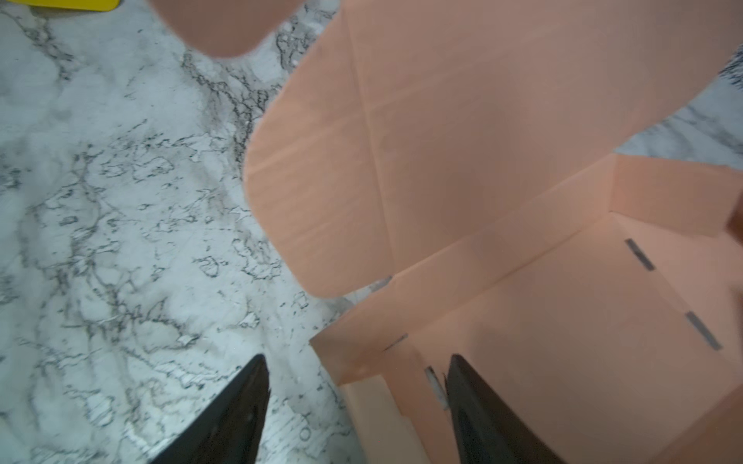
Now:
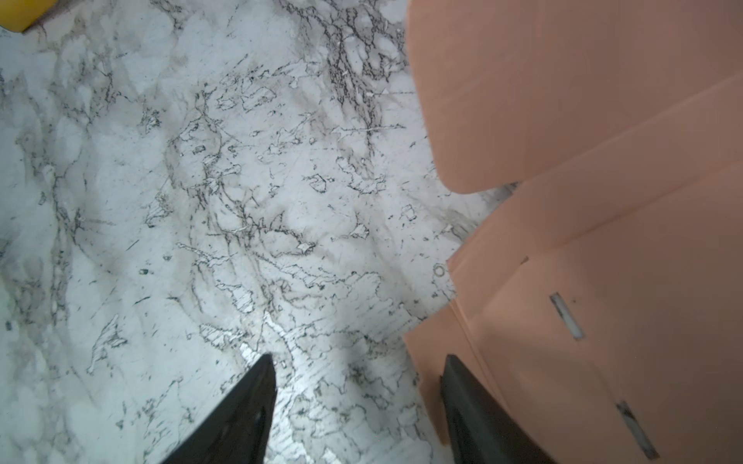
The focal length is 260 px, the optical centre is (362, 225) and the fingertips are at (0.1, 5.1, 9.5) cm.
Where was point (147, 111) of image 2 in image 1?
[3, 168]
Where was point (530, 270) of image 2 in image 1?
[407, 346]
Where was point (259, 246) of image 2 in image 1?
[130, 340]
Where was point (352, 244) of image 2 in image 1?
[240, 335]
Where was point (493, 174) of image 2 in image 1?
[359, 279]
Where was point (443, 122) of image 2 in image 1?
[300, 254]
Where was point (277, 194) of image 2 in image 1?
[160, 278]
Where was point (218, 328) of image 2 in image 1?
[58, 450]
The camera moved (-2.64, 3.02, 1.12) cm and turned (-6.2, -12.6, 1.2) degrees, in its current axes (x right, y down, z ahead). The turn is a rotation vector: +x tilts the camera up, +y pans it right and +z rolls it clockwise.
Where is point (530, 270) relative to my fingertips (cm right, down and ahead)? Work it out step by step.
Same point in image 1: (407, 346)
Lens distortion: small
With the camera's turn undone = (407, 346) rotated by (6.2, 12.6, -1.2) degrees = (468, 318)
Disparity in x = 468 − 530 = -62 px
Pixels from centre = 468 − 362 = 106 px
Depth = (focal length × move right − pixels from centre × move ahead) ÷ disparity = (260 × (-2.64) − 106 × 1.12) ÷ (-62) = (-686.4 − 118.72) ÷ (-62) = -805.12 ÷ (-62) = 13.0 cm
Right of the camera ≈ 8.5 cm
Down from the camera ≈ 2.1 cm
Offset = (right, down, depth) − fingertips = (8.5, 2.1, 13.0) − (0.1, 5.1, 9.5) = (8.4, -3.0, 3.5) cm
Would the fingertips close on that exact spot? no
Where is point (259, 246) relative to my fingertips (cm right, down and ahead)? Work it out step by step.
Same point in image 1: (130, 340)
Lens distortion: small, but non-square pixels can throw off triangulation
Depth ≈ 15.2 cm
Right of the camera = (x − centre x) × depth ÷ focal length = (259 − 362) × 15.2 ÷ 260 = -6.0 cm
Down from the camera = (y − centre y) × depth ÷ focal length = (246 − 225) × 15.2 ÷ 260 = 1.2 cm
Offset = (right, down, depth) − fingertips = (-6.0, 1.2, 15.2) − (0.1, 5.1, 9.5) = (-6.1, -3.9, 5.7) cm
Would the fingertips close on that exact spot? no
